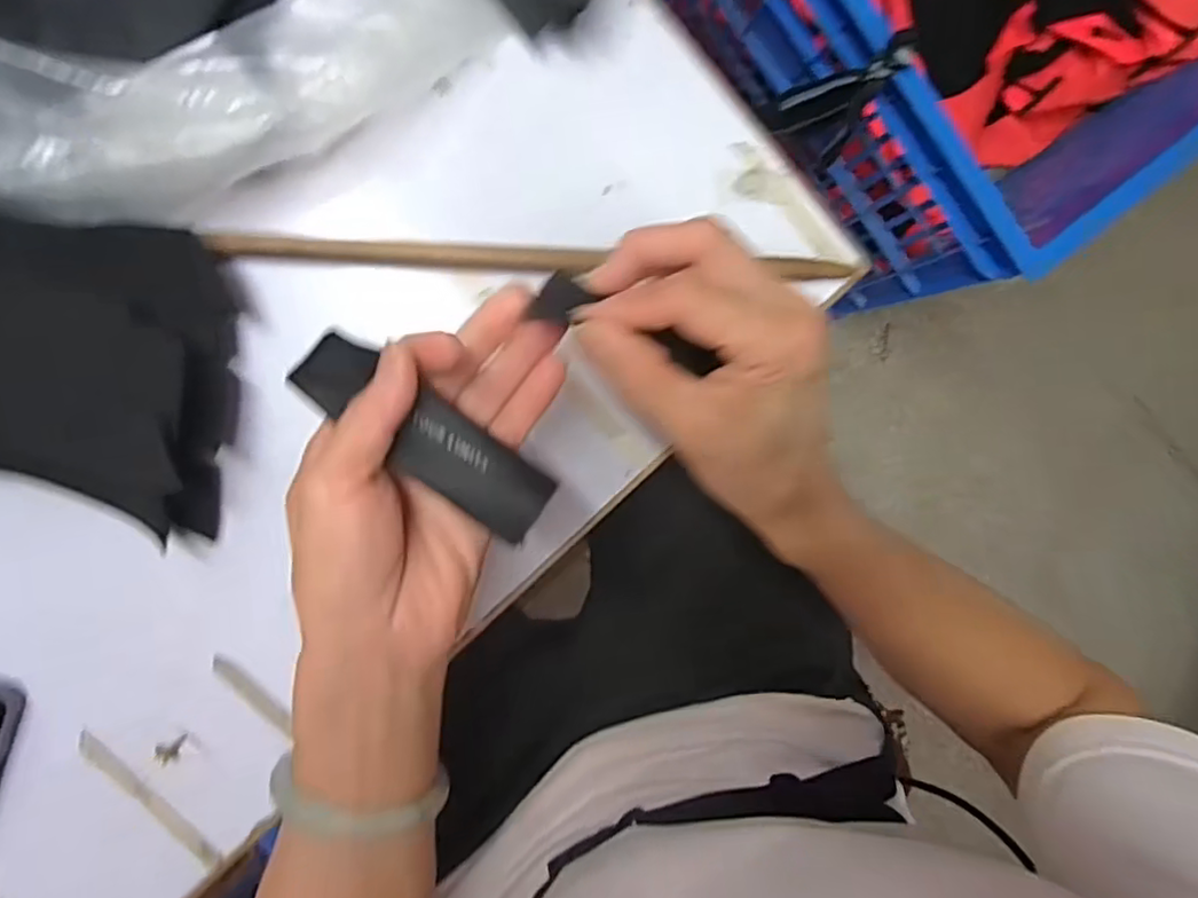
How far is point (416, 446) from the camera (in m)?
0.26
